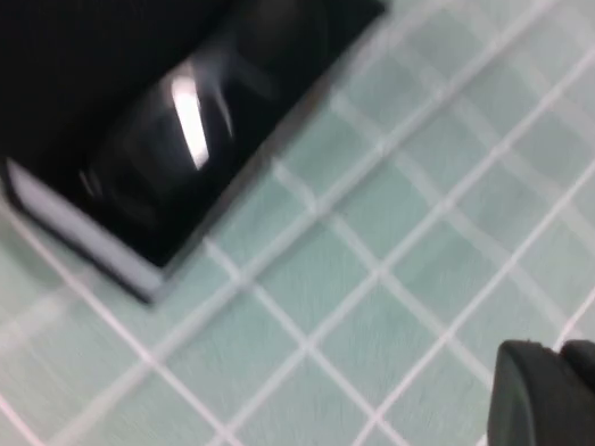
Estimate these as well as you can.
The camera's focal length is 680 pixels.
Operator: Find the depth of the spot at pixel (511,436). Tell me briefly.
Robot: Around 8.4cm.
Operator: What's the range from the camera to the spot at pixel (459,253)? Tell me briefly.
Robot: Roughly 30.1cm from the viewpoint.
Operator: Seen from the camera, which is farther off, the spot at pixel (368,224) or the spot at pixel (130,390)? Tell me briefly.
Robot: The spot at pixel (368,224), by depth.
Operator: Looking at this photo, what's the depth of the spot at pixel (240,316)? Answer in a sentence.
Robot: The camera is 26.6cm from the spot at pixel (240,316).
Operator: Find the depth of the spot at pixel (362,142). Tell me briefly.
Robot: Looks like 31.0cm.
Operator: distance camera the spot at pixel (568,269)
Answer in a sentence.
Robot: The depth is 31.2cm.
